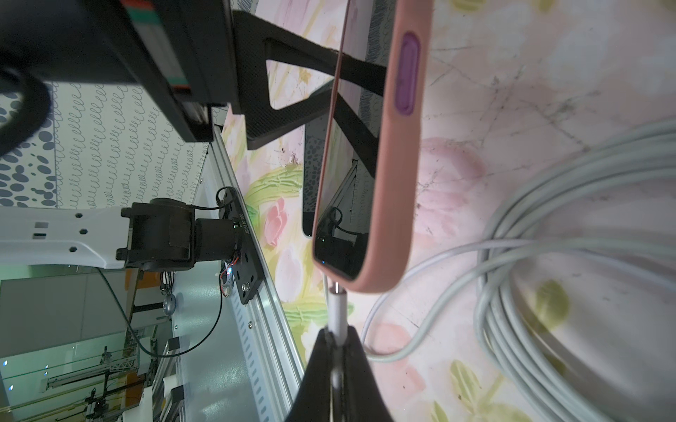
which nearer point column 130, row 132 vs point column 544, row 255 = point column 544, row 255
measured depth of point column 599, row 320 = 0.105 metres
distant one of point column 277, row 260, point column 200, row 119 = point column 277, row 260
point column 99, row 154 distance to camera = 0.504 metres
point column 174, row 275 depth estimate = 0.777 metres
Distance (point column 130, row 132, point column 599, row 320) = 0.711 metres
